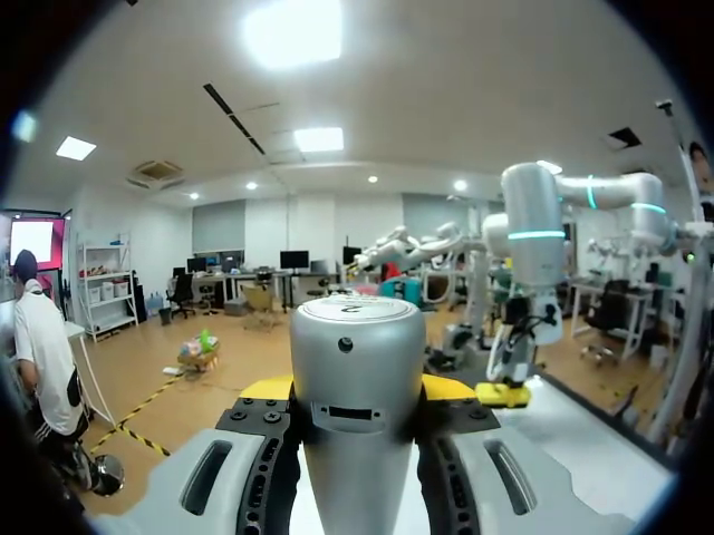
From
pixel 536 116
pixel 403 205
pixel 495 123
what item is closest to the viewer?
pixel 536 116

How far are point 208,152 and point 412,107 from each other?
2.70 m

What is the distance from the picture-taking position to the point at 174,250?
4.19m

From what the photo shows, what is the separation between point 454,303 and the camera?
448.0 centimetres

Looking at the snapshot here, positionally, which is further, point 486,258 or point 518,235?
point 486,258

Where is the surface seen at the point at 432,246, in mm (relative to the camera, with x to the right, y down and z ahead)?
(424, -176, 1391)

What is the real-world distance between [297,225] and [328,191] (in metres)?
0.96

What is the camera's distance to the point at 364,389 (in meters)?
0.07

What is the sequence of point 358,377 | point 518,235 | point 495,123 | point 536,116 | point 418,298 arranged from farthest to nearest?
point 495,123 > point 536,116 > point 418,298 > point 518,235 > point 358,377

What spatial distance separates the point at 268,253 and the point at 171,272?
8.092ft

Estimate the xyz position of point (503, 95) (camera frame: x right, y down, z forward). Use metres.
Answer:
(1.364, -1.749, 1.468)

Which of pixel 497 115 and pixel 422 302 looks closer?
pixel 422 302

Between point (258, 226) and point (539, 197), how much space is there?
17.115 ft

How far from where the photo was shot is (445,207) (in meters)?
4.83

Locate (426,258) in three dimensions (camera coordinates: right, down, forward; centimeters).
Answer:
(39.8, -11.0, 143.3)

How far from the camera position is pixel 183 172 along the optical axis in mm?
2796

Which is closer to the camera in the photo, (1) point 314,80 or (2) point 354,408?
(2) point 354,408

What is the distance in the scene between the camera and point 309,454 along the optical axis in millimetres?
76

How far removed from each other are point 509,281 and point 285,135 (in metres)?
3.12

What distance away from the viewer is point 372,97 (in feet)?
6.08

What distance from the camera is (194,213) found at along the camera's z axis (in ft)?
15.02

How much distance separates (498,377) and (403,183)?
453.0 centimetres

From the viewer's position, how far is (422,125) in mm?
2379
